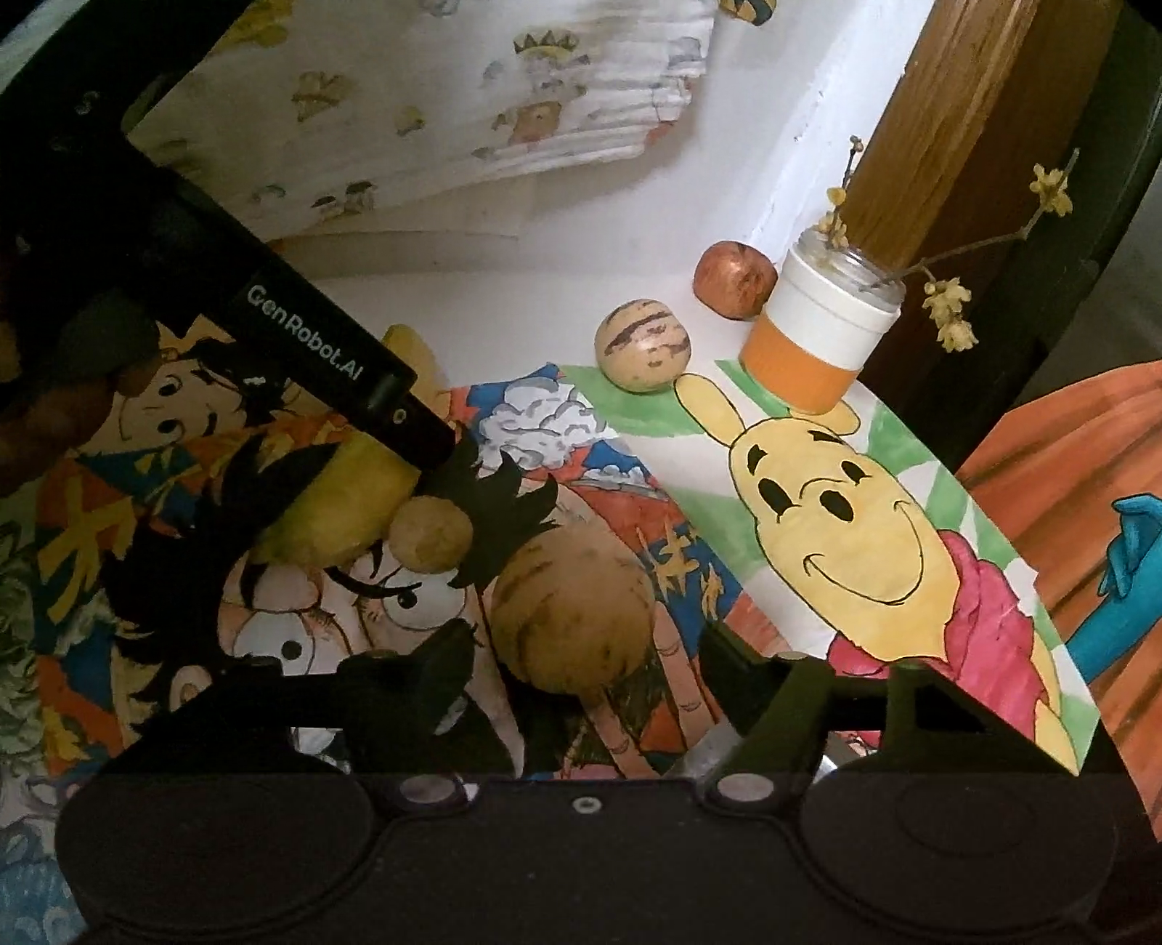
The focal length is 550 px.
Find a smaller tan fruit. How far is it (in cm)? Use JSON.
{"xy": [431, 533], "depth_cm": 17.6}
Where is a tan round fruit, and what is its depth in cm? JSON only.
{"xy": [574, 610], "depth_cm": 14.7}
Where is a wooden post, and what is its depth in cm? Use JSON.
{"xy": [944, 124], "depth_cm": 25.6}
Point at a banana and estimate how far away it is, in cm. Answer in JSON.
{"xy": [343, 502], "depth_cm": 16.5}
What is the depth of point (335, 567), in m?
0.18
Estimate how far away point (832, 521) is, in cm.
27.8
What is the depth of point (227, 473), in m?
0.18
